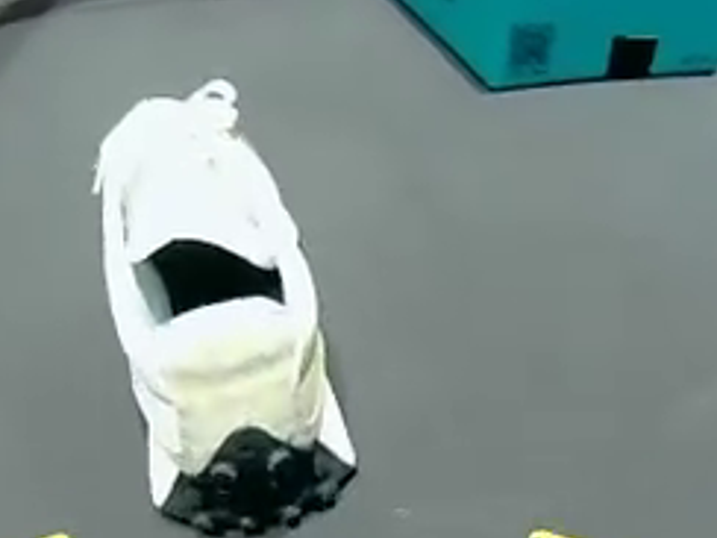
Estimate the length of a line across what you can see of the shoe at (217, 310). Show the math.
True size: about 7.7 cm
Edges: (118, 335), (312, 288)
Size in pixels = sqrt((312 - 118)^2 + (335 - 288)^2) = 200 px
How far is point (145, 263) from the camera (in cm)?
25.3
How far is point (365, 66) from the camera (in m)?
0.523
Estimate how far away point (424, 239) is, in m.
0.379
